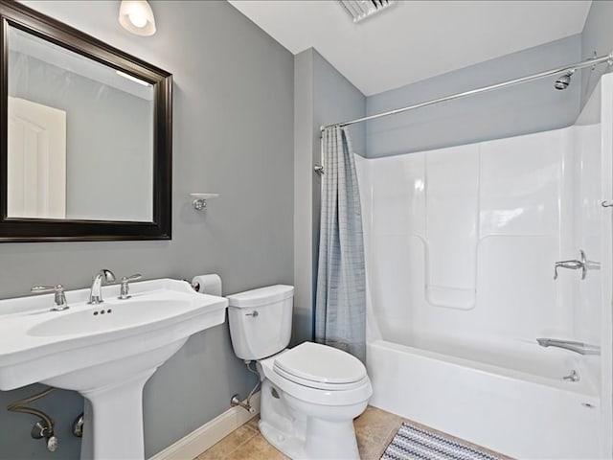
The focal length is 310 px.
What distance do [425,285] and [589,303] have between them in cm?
102

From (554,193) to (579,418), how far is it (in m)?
1.26

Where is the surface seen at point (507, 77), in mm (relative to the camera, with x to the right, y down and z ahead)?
(1419, -1080, 2215)

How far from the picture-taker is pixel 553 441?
145 cm

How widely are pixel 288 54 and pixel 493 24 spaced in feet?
4.19

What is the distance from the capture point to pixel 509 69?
2.20 metres

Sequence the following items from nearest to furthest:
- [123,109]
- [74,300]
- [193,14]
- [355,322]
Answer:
[74,300], [123,109], [193,14], [355,322]

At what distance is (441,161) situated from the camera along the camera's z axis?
235 cm

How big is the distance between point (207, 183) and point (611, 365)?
72.6 inches

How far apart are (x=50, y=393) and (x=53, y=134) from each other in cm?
89

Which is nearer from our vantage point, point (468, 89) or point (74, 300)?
point (74, 300)

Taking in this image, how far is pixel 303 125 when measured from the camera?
213cm

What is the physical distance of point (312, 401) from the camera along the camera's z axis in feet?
4.38

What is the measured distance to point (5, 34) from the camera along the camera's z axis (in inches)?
39.0

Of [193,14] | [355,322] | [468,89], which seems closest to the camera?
[193,14]

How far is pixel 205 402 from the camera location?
1578 millimetres

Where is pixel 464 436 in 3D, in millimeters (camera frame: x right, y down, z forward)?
(844, 1106, 1679)

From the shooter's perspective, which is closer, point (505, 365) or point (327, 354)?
point (327, 354)

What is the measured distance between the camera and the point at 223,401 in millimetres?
1673

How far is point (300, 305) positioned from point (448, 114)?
72.0 inches

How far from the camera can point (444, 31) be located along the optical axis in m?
1.96

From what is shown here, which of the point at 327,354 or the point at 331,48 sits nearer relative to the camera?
the point at 327,354

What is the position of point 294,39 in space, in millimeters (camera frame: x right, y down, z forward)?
(-77, -1231, 2027)
